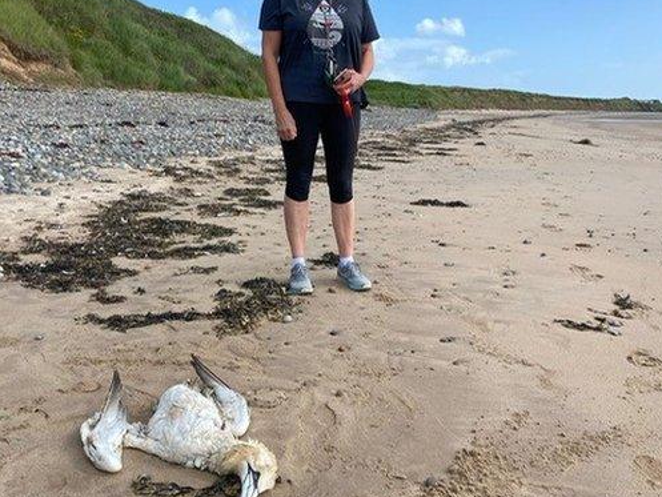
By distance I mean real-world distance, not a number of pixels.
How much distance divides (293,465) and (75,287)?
2239mm

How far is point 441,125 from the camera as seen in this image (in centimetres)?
2631

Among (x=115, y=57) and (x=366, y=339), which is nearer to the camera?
(x=366, y=339)

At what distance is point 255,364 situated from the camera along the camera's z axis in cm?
319

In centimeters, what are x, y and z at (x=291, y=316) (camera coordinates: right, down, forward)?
(-22, 37, 378)

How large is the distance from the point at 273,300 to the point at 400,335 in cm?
80

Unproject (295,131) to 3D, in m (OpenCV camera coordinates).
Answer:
(-0.21, -0.69, 4.11)

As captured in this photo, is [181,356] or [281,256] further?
[281,256]

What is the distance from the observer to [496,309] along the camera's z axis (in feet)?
13.1

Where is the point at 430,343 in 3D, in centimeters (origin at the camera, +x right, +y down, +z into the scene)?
(49, 47, 349)

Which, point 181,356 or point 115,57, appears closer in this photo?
point 181,356

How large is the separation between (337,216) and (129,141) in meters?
7.20

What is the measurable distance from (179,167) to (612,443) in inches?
292

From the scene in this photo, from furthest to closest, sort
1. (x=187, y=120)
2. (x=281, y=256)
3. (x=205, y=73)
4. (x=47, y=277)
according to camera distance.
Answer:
(x=205, y=73), (x=187, y=120), (x=281, y=256), (x=47, y=277)

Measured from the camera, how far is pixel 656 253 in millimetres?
5565

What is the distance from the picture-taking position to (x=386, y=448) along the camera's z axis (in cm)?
258

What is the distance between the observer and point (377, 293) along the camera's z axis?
4205 mm

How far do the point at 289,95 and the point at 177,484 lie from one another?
2427 millimetres

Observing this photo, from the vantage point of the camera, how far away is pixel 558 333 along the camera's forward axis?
144 inches

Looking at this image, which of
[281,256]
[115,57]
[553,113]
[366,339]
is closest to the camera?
[366,339]

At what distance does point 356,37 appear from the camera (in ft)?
13.6

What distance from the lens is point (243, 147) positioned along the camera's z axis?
40.0 ft

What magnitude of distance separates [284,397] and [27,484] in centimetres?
101
